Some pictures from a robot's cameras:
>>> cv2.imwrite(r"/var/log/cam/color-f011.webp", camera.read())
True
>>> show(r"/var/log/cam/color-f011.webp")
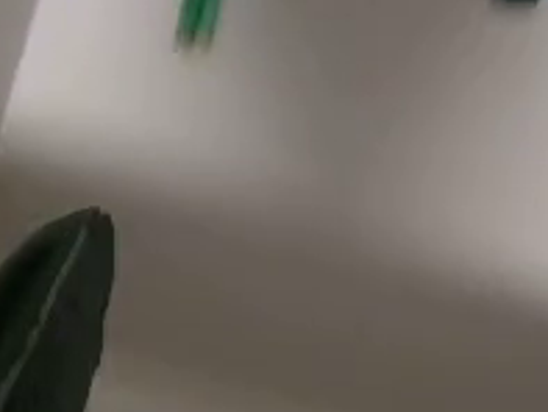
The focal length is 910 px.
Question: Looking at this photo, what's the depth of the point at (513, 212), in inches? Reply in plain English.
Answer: About 15.1 inches.

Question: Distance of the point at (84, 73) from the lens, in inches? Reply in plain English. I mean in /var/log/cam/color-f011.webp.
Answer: Its depth is about 16.1 inches.

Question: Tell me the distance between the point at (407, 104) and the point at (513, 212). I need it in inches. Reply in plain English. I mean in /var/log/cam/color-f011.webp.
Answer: I'd say 2.6 inches.

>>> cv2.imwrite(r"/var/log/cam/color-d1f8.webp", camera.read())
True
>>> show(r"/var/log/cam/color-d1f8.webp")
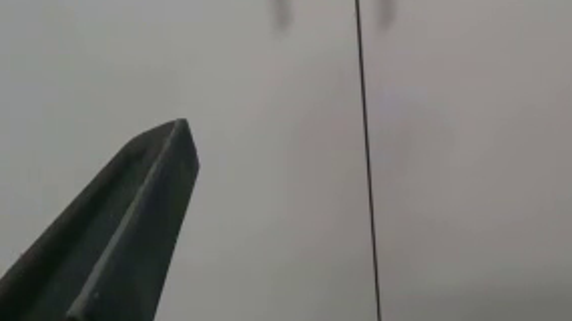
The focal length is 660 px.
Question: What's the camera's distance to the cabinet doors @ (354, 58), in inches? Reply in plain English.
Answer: That's 21.7 inches.

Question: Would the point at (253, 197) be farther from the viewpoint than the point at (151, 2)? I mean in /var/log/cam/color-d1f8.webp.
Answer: yes

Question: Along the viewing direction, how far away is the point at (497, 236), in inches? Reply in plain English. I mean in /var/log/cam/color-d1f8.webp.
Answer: 25.9 inches, roughly.

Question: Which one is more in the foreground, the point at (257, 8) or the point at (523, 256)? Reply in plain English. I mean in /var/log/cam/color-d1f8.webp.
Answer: The point at (257, 8).

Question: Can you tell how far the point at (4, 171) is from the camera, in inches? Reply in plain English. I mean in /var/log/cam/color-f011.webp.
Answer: Approximately 16.0 inches.

